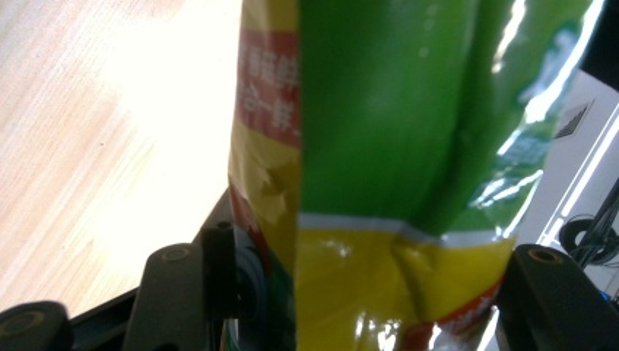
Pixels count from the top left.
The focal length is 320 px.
Between pixel (38, 44) and pixel (69, 154), the one lying at greater depth is pixel (69, 154).
The range from the camera to pixel (118, 165) is 25.3 cm.
The camera's distance to pixel (108, 161) comes out to 23.8 cm.
Measured from the camera, pixel (54, 291) is 27.2 cm away.
Between pixel (178, 66) and pixel (156, 46), the lens is nearest to pixel (156, 46).
Going straight from pixel (108, 161) to pixel (54, 291) covers 13.5 cm.
Between pixel (156, 46) and pixel (69, 154), the distance is 9.1 cm.
